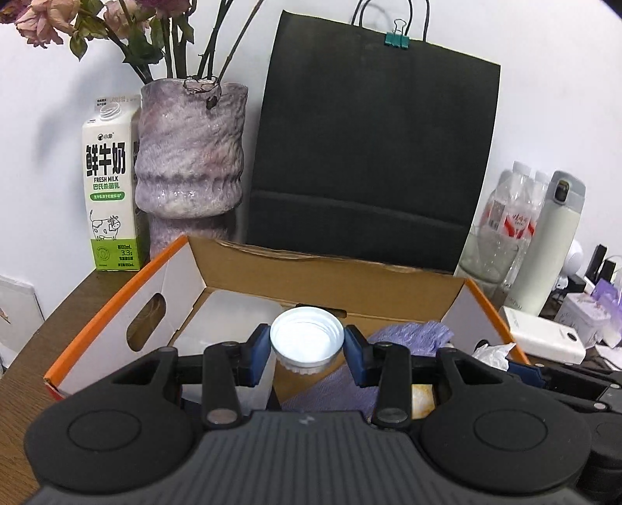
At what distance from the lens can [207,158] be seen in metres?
0.268

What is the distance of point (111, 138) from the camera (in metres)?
0.263

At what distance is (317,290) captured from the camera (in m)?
0.322

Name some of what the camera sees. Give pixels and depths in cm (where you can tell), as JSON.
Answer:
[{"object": "milk carton", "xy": [111, 194], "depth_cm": 29.3}, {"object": "cardboard box", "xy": [323, 272], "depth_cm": 31.1}, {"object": "clear plastic container", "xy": [229, 315]}, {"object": "white bottle cap", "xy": [307, 337]}]

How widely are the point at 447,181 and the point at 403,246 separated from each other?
0.090 meters

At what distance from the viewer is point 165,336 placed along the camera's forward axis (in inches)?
9.34

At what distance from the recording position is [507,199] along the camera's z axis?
14.77 inches

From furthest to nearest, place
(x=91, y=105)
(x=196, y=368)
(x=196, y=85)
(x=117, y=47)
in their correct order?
(x=91, y=105) → (x=117, y=47) → (x=196, y=85) → (x=196, y=368)

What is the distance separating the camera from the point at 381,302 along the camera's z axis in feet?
1.062

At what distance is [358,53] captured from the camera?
24.2 cm

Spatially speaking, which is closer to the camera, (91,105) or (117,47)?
(117,47)

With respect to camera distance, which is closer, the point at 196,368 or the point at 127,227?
the point at 196,368

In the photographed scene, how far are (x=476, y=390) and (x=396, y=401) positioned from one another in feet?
0.074

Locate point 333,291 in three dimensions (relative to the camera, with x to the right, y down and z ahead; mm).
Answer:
(28, 35, 321)

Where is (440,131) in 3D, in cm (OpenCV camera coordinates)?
(14.0, -13.8, 26.6)

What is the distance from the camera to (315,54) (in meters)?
0.239

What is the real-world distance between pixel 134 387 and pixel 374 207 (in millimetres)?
285

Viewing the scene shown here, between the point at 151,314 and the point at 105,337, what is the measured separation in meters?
0.061
